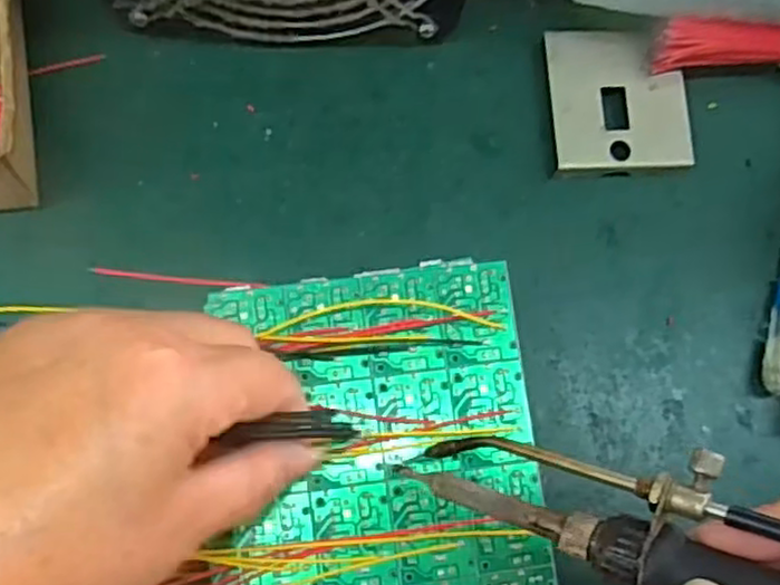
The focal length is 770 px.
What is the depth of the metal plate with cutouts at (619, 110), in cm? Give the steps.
Opposite edges: (549, 101), (687, 101)
Real span ≈ 6.3 cm
Apparent span = 687 − 549 = 138 px
Distance from the camera = focal length × real span ÷ apparent span = 770 × 6.3 ÷ 138 = 35.2 cm
